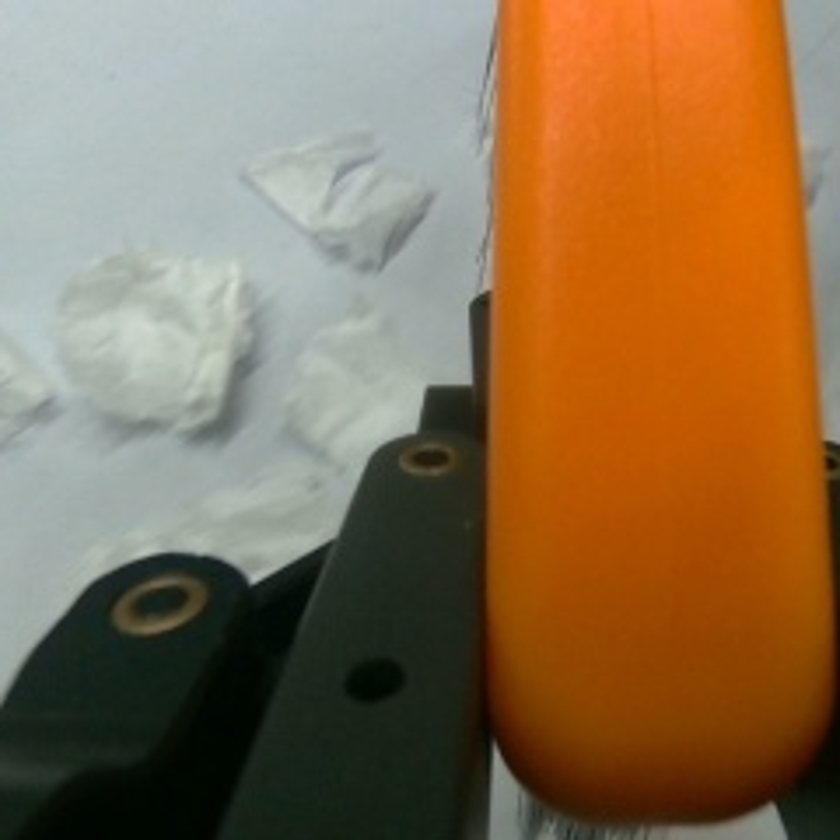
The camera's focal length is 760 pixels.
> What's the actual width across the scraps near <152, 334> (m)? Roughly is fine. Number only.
0.05
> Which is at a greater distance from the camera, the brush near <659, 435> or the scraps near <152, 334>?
scraps
